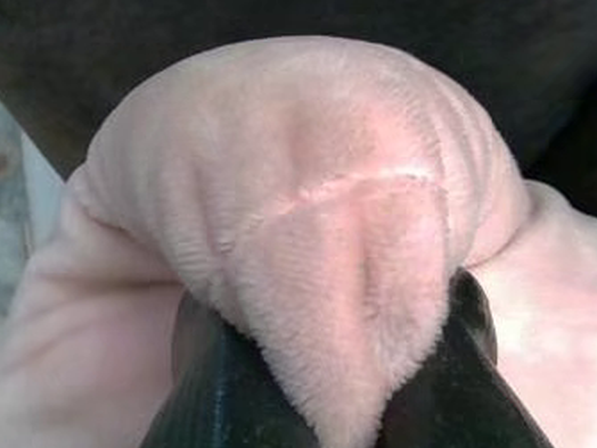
1. Please report the distance between the lens and pixel [364, 99].
about 7.1 cm
2. So how far away from us is pixel [239, 379] in this picture?
about 6.0 cm
3. What's nearer the camera in this picture, pixel [473, 41] or pixel [20, 61]?
pixel [473, 41]
